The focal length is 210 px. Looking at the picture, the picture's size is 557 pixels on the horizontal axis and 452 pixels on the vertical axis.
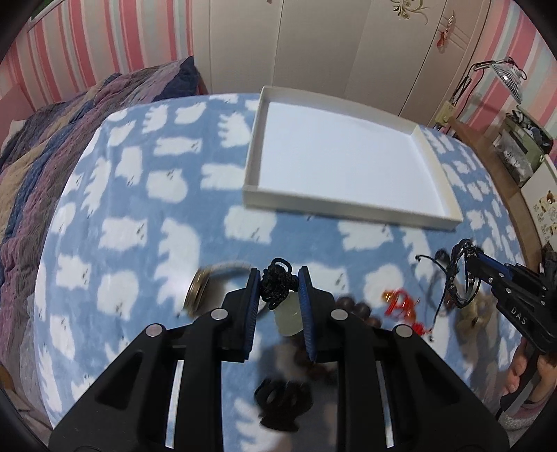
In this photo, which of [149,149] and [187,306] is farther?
[149,149]

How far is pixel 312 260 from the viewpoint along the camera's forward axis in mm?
224

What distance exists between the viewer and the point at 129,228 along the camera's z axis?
208 millimetres

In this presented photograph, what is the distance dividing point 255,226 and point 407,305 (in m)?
0.202

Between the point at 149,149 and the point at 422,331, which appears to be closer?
the point at 422,331

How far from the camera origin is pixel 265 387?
0.137 m

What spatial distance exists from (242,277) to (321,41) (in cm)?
103.3

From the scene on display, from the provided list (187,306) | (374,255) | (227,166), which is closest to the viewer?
(187,306)

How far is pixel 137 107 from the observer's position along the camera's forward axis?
33.1cm

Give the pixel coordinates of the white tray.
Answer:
[352, 205]

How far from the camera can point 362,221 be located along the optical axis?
257 millimetres

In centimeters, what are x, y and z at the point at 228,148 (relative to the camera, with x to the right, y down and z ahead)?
(-7.1, -10.5, 28.7)

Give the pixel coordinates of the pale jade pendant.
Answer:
(287, 320)

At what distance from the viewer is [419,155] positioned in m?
0.357

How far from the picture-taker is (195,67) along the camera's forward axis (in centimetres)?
81.9

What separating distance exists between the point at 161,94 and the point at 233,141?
79.6 centimetres

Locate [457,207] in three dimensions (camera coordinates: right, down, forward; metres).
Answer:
(0.293, -0.026, 0.261)

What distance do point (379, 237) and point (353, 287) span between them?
7.8 cm

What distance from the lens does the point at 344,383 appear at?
4.5cm
